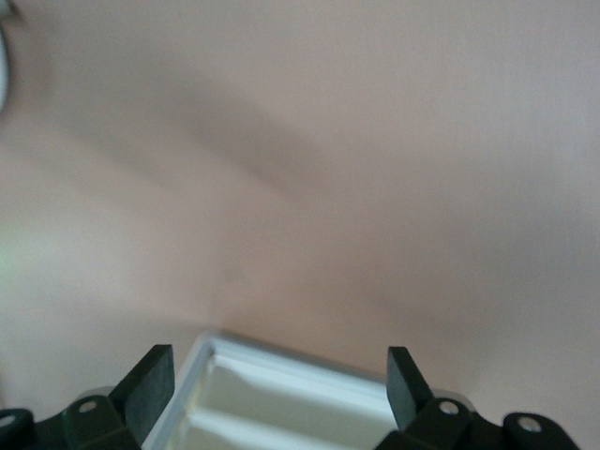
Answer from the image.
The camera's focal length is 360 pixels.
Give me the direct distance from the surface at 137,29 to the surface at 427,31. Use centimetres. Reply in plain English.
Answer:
I'd say 20.0 cm.
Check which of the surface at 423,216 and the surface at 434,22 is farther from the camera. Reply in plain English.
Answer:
The surface at 423,216 is the more distant one.
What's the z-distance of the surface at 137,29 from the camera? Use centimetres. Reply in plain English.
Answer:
Roughly 25.6 cm.
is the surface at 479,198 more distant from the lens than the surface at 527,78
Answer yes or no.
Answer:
Yes.
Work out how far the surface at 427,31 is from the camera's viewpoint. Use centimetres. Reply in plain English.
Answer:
Close to 22.9 cm.
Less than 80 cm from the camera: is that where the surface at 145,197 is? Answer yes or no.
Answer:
Yes.
